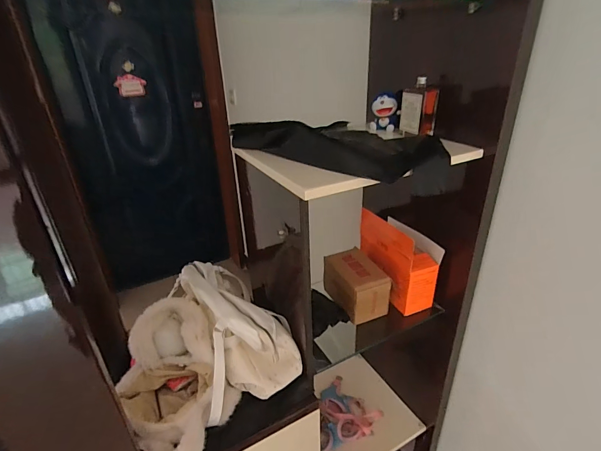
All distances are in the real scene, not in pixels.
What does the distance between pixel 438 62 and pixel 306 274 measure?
551 millimetres

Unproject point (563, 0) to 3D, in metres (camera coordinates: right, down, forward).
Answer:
(0.410, -0.350, 0.535)

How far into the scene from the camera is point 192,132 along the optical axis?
7.806ft

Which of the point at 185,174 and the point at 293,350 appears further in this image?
the point at 185,174

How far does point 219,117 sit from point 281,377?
1894 millimetres

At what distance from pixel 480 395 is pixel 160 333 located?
0.861 m

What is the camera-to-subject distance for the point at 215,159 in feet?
8.234

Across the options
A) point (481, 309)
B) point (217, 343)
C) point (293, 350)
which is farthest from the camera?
point (481, 309)

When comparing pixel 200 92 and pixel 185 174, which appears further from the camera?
pixel 185 174

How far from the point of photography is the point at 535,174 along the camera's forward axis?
0.631m

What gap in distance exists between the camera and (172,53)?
2088mm

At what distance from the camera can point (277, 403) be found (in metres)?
0.674

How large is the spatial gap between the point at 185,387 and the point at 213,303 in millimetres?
200

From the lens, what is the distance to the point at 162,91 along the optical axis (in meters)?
2.327

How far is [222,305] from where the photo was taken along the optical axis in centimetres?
66.5

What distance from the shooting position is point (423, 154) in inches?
23.99

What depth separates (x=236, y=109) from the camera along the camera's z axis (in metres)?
2.058

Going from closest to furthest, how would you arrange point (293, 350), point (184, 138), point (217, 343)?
point (217, 343), point (293, 350), point (184, 138)

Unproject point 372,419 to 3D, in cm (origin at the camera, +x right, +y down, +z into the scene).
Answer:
(22.9, 61.4, 109.6)

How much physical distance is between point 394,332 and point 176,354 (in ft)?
1.696

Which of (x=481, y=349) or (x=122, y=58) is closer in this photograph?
(x=481, y=349)

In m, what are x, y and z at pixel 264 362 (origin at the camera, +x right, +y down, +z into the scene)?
(-0.070, 0.269, 0.681)

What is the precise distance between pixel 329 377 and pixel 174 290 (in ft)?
2.385
